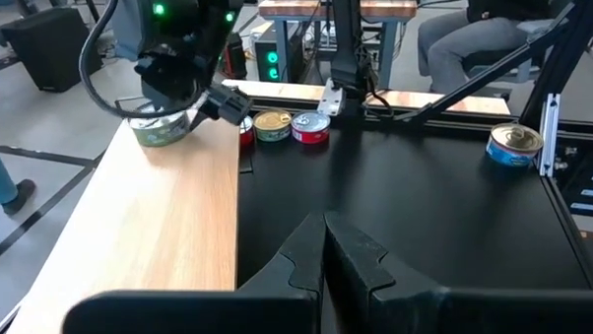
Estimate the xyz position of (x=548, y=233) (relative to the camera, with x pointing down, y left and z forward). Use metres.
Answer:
(0.104, -0.396, 0.494)

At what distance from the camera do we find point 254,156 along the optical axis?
0.686 meters

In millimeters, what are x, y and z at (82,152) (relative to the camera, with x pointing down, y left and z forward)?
(-107, 1550, 2289)

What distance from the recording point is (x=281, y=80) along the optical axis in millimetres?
2114

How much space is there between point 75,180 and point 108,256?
2.126 meters

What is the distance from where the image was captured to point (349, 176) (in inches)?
24.41

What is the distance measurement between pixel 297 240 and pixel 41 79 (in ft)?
12.641

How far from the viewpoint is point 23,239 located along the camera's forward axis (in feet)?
5.570

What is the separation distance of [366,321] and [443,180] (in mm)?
595

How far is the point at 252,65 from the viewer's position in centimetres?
295.6

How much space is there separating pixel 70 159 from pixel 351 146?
2.309 metres

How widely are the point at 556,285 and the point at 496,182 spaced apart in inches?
8.02

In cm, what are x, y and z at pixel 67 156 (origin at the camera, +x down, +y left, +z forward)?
(-7.8, 164.4, 226.8)

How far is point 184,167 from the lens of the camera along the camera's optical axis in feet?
1.415

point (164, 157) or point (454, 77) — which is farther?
point (454, 77)

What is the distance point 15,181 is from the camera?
2074 mm

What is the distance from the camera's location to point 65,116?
8.867 ft

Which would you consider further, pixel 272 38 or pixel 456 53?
pixel 272 38

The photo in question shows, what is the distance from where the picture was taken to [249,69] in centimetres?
295.1

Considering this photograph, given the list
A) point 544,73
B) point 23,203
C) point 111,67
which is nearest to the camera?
point 544,73

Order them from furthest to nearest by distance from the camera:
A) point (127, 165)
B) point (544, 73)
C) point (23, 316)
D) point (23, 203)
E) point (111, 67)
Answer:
point (111, 67)
point (23, 203)
point (544, 73)
point (127, 165)
point (23, 316)

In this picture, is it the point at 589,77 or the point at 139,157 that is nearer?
the point at 139,157

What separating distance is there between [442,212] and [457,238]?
55 millimetres
